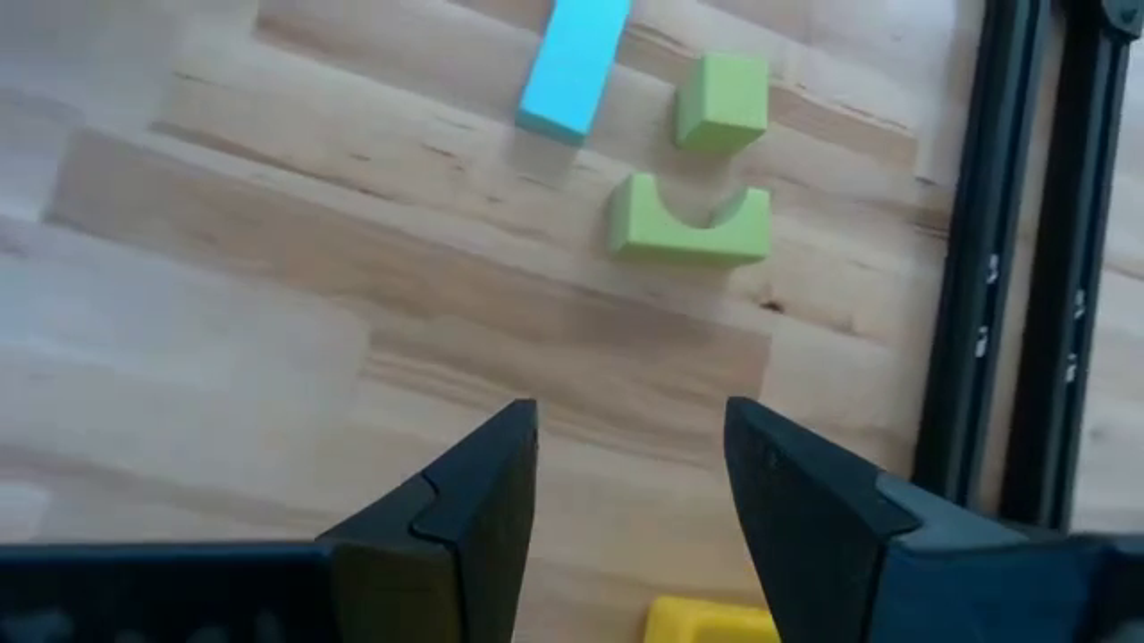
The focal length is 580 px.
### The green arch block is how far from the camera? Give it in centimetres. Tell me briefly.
The distance between the lens and the green arch block is 23.3 cm.

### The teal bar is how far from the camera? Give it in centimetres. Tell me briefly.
The distance between the lens and the teal bar is 24.0 cm.

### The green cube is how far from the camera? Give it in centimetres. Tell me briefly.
The distance between the lens and the green cube is 23.9 cm.

